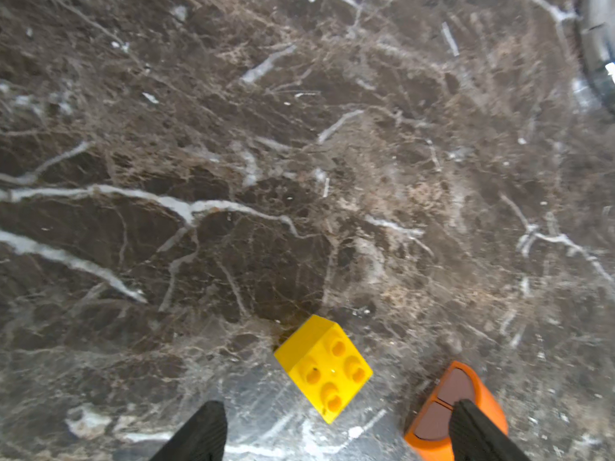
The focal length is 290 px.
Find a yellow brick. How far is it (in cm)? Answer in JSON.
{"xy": [320, 360], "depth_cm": 13.3}
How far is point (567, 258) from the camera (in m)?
0.27
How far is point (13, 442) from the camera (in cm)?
12.1
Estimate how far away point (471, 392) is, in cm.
18.0
